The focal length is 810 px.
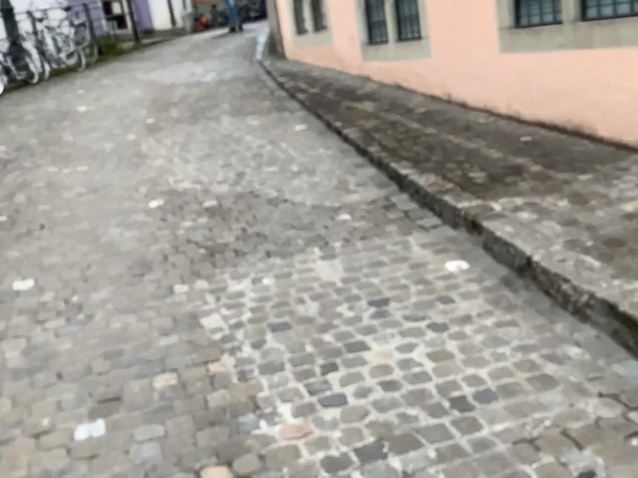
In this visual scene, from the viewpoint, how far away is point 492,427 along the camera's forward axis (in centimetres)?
237

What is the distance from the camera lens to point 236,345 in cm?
303

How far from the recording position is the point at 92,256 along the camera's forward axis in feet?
13.4

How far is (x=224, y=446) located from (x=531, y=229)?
1.76 m

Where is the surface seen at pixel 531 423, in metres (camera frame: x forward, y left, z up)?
(2.37, -0.63, -0.54)

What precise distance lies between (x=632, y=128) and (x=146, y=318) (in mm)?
2787

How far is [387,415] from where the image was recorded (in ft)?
8.14

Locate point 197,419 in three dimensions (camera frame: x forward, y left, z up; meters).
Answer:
(2.57, 0.39, -0.58)

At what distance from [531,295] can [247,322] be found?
1128mm

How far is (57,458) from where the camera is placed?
243cm

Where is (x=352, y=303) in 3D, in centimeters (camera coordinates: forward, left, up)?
(329, -14, -26)

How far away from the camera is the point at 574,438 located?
89.8 inches

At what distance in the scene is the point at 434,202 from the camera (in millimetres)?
4351

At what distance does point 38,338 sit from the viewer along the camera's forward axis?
3251 millimetres

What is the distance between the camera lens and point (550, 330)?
9.54ft
